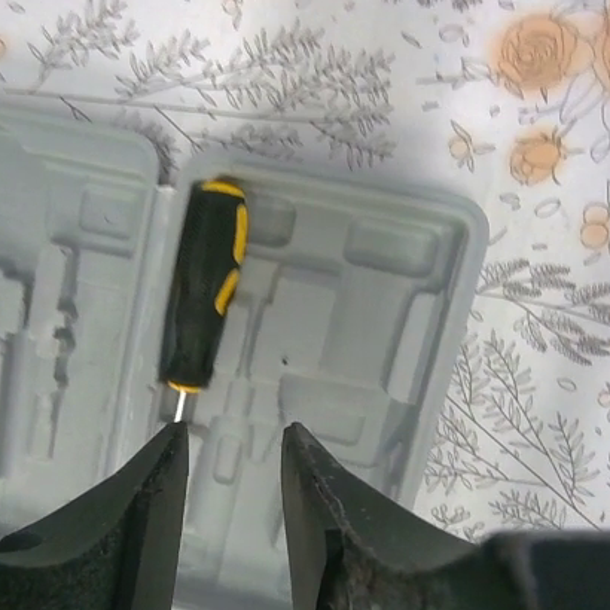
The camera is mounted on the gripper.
**Question:** gripper axis vs the screwdriver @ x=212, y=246: inside 1 cm?
**Answer:** no

**Question:** what sideways move puts the gripper in line with the grey case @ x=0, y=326, in cm? Tell me briefly.
**Answer:** Around 10.4 cm to the left.

**Question:** If I'm looking through this camera, how far away is the screwdriver, in cm? Answer in a sentence.
**Answer:** I'd estimate 22.9 cm.

